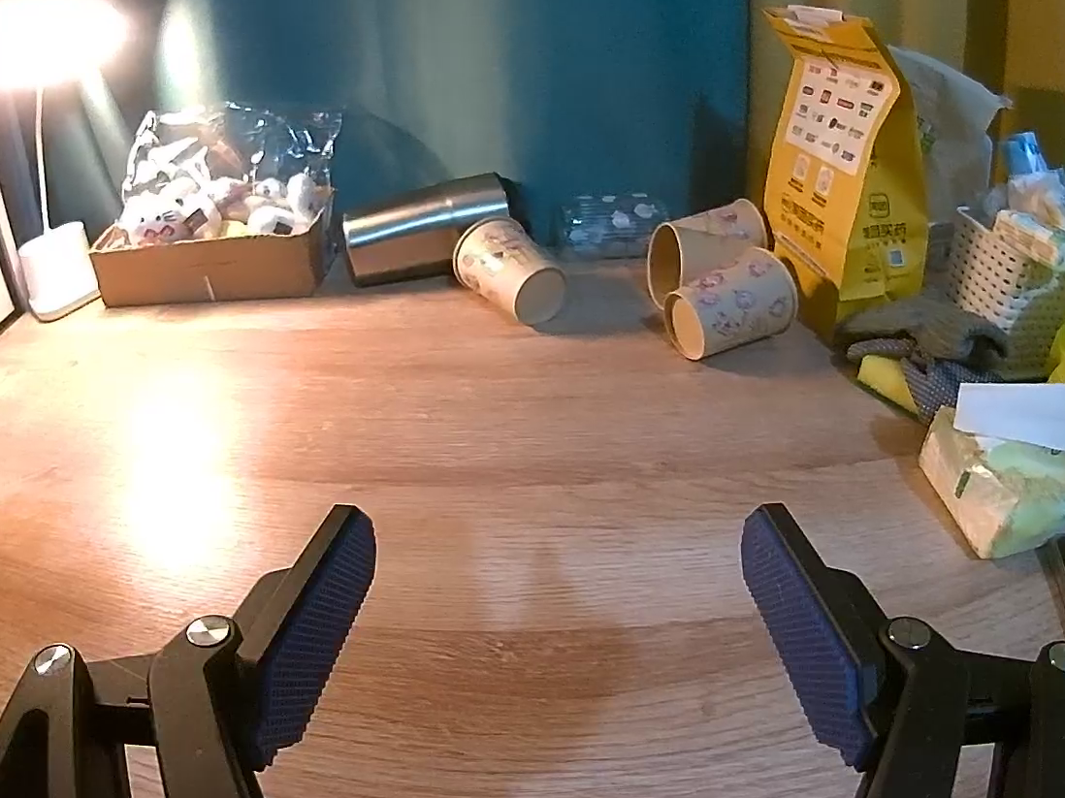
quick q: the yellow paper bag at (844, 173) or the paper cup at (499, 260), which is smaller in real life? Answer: The paper cup.
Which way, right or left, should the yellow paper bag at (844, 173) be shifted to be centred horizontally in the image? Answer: Left.
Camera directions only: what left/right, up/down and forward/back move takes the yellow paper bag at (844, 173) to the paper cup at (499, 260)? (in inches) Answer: Left: 10.3 in, down: 2.4 in and forward: 2.9 in.
